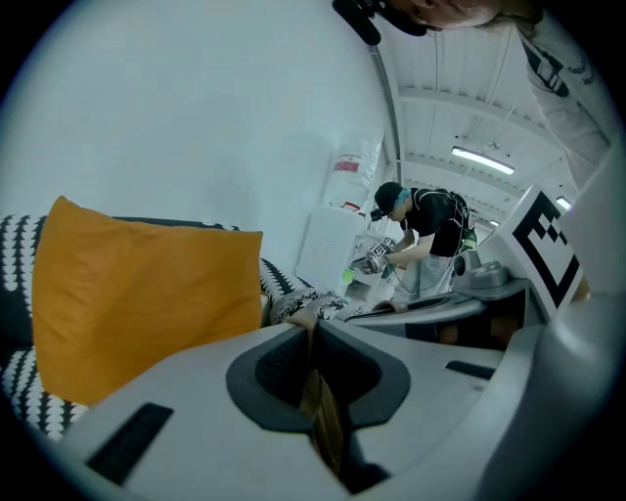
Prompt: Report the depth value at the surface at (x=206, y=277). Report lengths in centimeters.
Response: 23.5

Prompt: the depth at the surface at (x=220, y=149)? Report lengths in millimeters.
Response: 400

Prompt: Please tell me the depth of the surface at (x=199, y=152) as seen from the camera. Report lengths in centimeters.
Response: 34.8

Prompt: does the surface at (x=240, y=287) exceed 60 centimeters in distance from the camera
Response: No.

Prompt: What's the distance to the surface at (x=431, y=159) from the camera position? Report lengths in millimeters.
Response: 2584

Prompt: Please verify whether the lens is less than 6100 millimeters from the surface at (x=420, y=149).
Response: Yes.

